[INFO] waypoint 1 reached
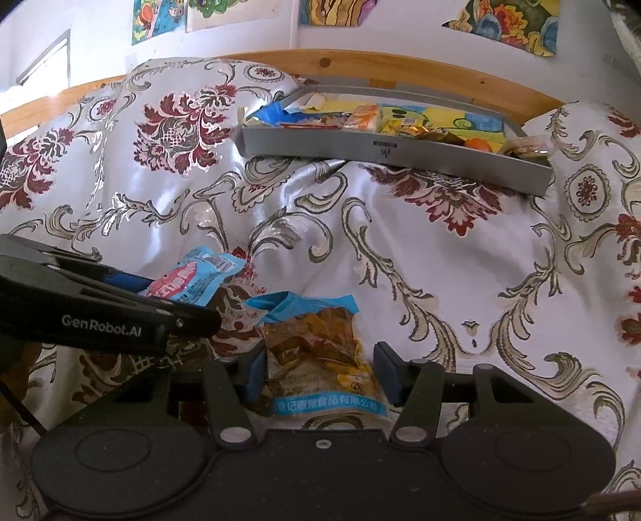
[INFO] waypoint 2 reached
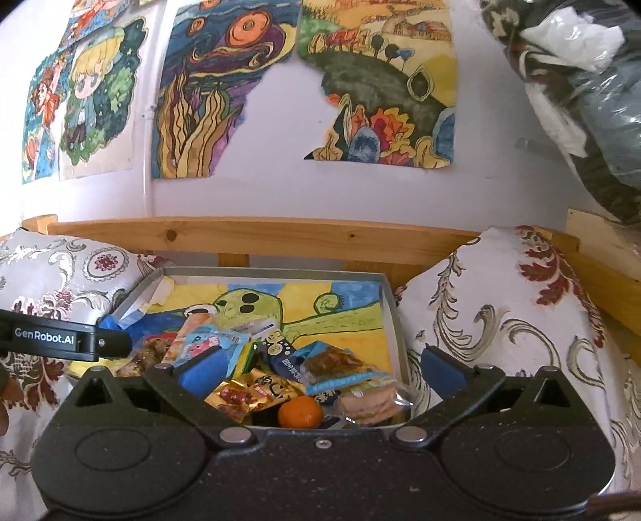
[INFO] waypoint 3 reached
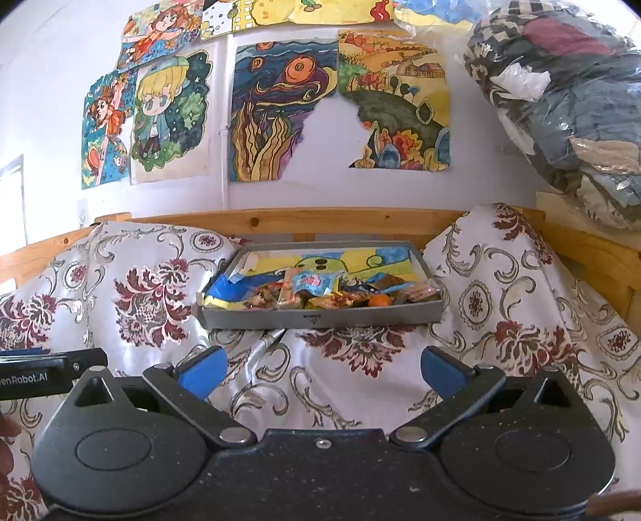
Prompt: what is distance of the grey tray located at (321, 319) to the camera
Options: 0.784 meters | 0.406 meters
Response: 0.406 meters

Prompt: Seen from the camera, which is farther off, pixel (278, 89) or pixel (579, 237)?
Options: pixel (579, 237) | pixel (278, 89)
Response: pixel (278, 89)

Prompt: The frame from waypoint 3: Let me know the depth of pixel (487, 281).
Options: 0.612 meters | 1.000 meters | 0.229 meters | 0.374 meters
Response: 0.374 meters

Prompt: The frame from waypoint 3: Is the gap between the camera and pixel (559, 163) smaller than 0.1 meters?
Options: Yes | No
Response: No

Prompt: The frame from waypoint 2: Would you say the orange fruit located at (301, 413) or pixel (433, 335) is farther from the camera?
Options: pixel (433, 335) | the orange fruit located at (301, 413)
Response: pixel (433, 335)

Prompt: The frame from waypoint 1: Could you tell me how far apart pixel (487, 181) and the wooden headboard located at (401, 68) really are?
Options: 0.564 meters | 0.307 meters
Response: 0.307 meters

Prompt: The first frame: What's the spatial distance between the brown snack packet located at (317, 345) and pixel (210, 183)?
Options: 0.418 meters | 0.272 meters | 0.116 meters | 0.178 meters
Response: 0.272 meters

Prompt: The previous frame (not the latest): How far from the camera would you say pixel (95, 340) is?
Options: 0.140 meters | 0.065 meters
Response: 0.140 meters

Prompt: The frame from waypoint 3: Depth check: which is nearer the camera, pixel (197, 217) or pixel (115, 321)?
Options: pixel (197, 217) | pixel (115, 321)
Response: pixel (115, 321)

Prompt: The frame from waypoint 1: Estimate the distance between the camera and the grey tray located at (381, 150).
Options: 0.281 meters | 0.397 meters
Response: 0.281 meters

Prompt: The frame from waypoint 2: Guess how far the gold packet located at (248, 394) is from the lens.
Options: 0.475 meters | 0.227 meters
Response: 0.227 meters

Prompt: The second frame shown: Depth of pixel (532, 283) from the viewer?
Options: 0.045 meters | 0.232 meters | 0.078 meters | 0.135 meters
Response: 0.232 meters

